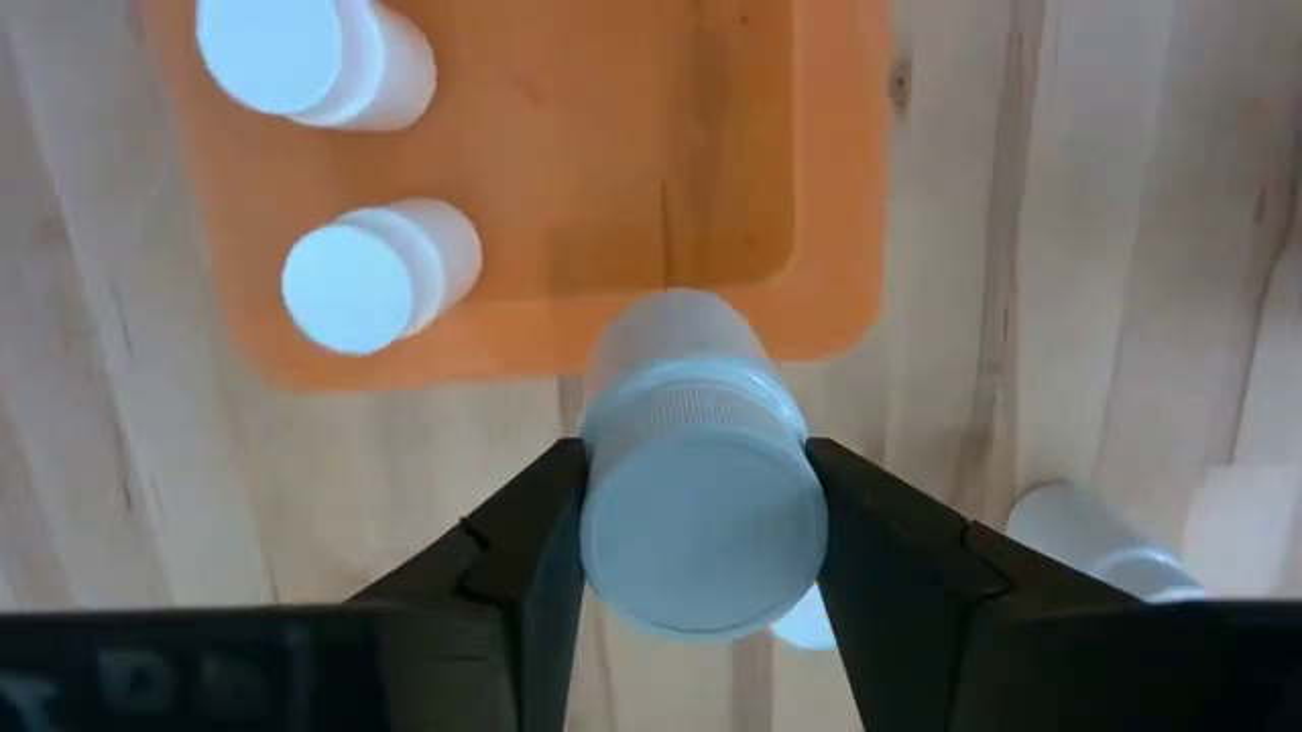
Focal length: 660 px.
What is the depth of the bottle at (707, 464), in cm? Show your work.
Real size ≈ 3.1 cm
Edges: (590, 464), (810, 464)
Size in the image = 810 - 590 = 220 px
Depth = focal length * real size / size in the image = 660 * 3.1 / 220 = 9.3 cm
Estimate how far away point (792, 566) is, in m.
0.093
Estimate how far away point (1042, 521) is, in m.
0.260
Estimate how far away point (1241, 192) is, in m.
0.239
